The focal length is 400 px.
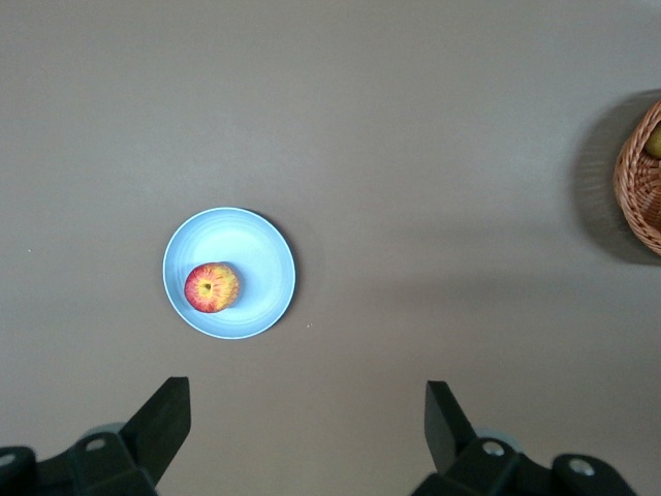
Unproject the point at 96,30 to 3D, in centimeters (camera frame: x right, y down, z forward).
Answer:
(-34.4, -32.2, 57.6)

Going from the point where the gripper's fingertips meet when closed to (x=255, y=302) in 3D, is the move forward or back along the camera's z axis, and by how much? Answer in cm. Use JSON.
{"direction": "forward", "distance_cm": 45.0}

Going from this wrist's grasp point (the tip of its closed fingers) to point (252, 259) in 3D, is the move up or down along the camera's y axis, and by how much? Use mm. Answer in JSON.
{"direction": "up", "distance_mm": 51}

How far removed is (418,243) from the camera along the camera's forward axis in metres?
0.599

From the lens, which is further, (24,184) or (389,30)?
(24,184)

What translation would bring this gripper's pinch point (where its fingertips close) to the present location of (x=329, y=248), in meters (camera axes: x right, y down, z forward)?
(0.005, -0.068, 0.441)

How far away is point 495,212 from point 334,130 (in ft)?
0.870

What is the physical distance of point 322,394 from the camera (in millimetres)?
635

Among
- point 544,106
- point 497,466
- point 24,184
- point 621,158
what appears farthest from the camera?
point 24,184

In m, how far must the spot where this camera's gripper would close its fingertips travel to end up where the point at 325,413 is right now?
0.514

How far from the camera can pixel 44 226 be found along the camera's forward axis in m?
0.616

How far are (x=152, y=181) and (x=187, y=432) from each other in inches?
21.00

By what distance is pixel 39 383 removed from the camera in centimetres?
65.2

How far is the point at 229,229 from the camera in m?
0.602

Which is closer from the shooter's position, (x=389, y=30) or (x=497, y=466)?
(x=497, y=466)

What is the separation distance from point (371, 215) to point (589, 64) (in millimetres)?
370

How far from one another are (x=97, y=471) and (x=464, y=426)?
0.097m

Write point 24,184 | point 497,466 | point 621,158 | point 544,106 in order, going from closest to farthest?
point 497,466 → point 621,158 → point 544,106 → point 24,184

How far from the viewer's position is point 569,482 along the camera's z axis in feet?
0.301

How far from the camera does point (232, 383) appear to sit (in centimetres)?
63.9

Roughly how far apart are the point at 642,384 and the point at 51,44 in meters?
1.025

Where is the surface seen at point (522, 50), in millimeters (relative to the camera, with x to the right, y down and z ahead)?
(265, -284, 558)

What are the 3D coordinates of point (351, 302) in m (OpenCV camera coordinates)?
(0.027, 0.076, 0.614)

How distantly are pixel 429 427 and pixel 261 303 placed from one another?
1.603ft

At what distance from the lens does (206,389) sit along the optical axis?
0.642 metres

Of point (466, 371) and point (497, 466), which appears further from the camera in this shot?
point (466, 371)

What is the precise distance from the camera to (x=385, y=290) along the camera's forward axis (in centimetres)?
61.0
